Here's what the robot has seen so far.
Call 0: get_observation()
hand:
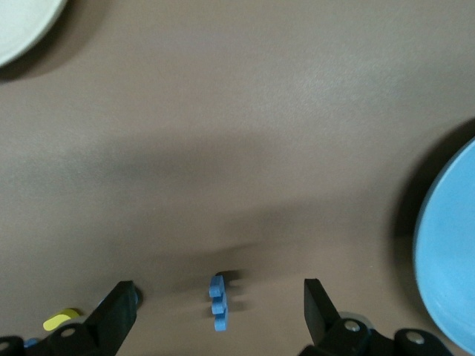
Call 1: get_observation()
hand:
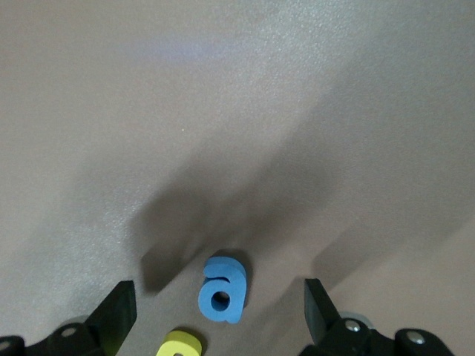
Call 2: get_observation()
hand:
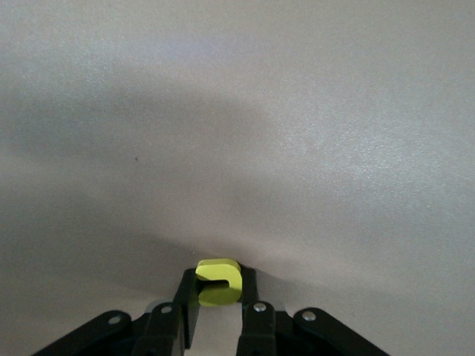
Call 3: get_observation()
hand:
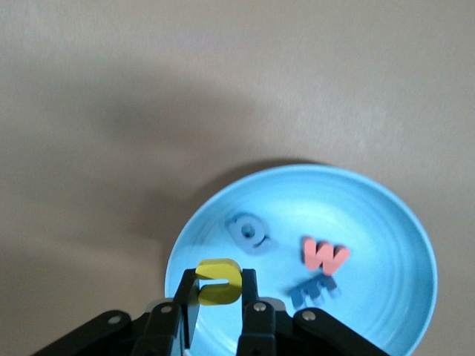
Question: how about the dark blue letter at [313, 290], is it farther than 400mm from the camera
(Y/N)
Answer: N

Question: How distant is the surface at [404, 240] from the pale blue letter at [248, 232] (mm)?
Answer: 116

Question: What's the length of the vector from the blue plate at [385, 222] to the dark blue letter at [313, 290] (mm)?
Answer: 75

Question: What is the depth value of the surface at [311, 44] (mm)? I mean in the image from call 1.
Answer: 131

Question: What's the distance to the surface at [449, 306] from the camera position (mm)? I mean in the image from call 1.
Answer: 155

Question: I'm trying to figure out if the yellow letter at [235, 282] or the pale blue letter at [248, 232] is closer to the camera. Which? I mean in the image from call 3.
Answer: yellow letter

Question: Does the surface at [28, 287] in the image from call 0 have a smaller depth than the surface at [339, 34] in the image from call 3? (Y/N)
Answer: N

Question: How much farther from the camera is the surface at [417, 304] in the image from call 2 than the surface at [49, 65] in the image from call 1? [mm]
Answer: 26

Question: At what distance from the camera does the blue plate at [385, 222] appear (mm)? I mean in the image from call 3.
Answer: 212

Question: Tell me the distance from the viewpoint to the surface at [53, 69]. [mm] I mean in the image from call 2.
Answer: 140

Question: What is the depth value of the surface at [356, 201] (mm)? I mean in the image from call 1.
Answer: 144

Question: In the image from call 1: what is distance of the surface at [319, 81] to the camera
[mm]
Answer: 134

